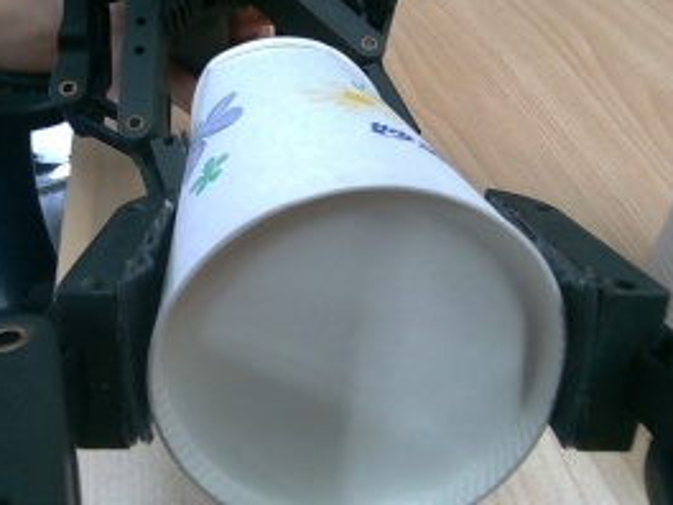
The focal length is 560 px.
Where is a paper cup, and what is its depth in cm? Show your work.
Position in the image: (360, 335)
Edges: (172, 255), (562, 322)
Size in pixels = √((562 − 172)² + (322 − 255)²) = 396 px
True size ≈ 5.1 cm
Distance from the camera = focal length × true size ÷ size in pixels = 560 × 5.1 ÷ 396 = 7.2 cm
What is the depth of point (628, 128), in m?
0.283
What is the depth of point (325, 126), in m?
0.080
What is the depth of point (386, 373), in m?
0.073
